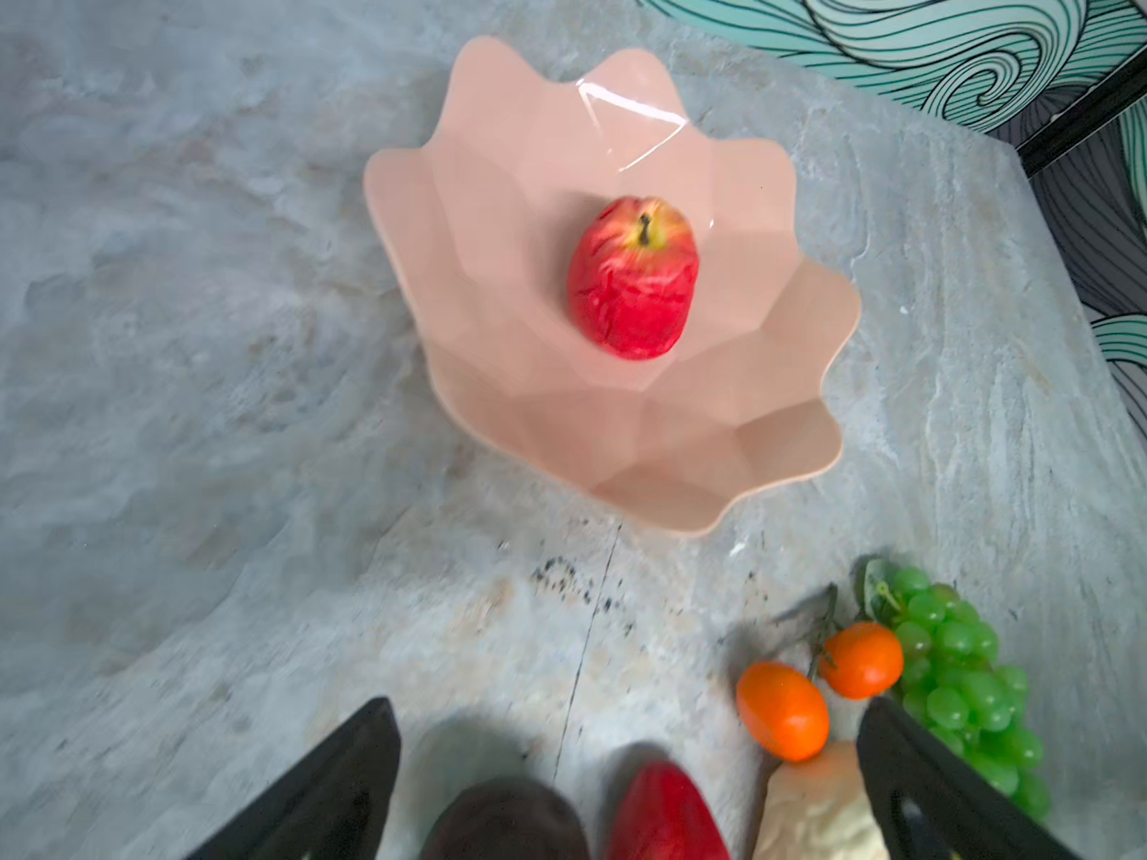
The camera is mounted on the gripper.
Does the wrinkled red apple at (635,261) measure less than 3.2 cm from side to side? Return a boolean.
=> false
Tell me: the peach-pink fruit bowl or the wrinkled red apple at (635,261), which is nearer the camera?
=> wrinkled red apple
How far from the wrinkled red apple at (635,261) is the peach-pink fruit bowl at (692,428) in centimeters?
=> 9.0
